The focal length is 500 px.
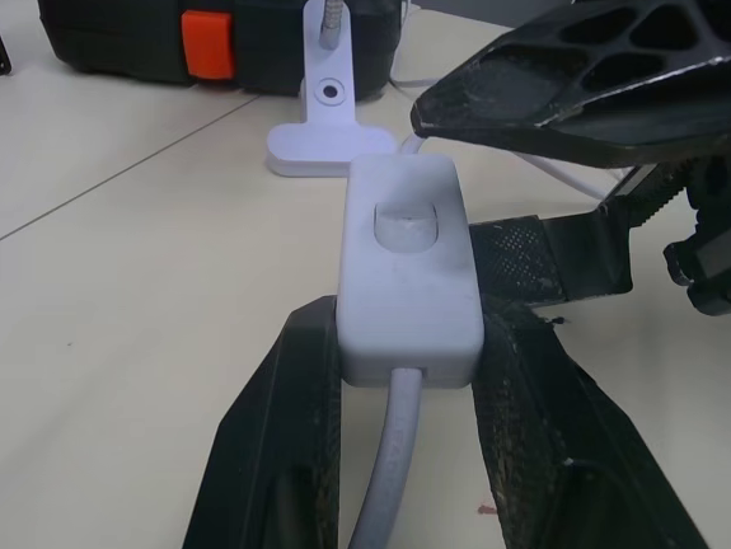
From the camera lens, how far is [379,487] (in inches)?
3.07

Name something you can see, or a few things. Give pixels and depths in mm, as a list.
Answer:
- switch (407, 264): 85 mm

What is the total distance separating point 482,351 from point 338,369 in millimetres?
24

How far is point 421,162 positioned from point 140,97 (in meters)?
0.298

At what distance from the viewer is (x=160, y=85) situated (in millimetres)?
347

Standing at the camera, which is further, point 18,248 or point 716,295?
point 18,248

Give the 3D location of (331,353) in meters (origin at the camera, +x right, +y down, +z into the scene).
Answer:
(-0.005, 0.012, 0.079)

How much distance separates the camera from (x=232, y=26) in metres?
0.321

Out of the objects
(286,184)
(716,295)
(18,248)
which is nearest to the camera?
(716,295)

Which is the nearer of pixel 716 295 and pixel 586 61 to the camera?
pixel 586 61

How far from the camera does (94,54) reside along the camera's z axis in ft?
1.105

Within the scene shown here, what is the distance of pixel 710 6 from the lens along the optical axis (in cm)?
6.9

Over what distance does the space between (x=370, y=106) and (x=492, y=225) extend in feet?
0.748

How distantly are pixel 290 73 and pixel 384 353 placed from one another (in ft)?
1.002

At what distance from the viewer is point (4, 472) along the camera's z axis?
0.480ft

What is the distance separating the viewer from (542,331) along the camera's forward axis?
0.256ft

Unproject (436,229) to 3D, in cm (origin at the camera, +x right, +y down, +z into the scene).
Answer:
(1.3, -0.8, 9.1)

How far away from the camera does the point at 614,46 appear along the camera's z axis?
0.068 meters
